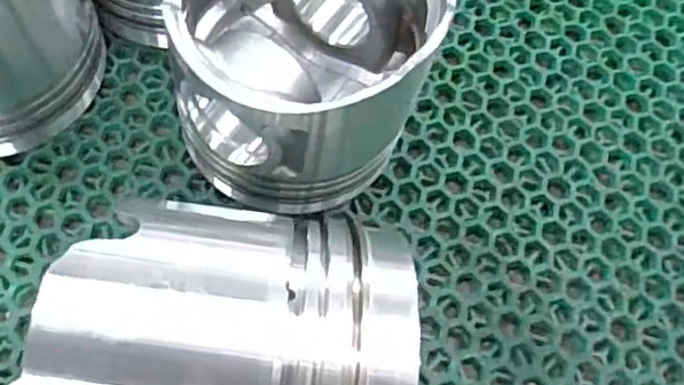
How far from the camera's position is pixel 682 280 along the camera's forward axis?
284 mm

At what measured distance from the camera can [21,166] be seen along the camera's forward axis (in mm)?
264

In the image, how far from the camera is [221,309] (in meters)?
0.16

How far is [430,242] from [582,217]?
65 mm

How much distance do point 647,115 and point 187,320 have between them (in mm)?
240

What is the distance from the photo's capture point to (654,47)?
0.33 m

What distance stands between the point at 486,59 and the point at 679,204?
100 millimetres

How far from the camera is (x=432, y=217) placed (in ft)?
0.92

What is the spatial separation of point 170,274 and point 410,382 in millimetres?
63

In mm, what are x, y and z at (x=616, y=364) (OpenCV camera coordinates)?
(101, 64, 268)

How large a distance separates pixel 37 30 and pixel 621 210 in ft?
0.79

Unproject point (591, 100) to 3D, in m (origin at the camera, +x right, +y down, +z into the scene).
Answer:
(0.110, -0.042, 0.314)

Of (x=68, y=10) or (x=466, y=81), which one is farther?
(x=466, y=81)

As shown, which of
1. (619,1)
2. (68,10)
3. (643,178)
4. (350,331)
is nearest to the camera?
(350,331)

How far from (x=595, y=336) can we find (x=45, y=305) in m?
0.20

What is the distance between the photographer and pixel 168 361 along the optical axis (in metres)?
0.15

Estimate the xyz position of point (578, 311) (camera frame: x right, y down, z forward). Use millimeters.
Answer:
(89, 45, 274)

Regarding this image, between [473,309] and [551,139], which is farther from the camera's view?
[551,139]

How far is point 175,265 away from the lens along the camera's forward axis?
0.549 feet

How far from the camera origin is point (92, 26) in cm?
26.0

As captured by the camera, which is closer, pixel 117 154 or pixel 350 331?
pixel 350 331

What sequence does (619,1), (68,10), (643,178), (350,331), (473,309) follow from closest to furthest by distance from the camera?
1. (350,331)
2. (68,10)
3. (473,309)
4. (643,178)
5. (619,1)

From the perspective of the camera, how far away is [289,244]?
18.4cm
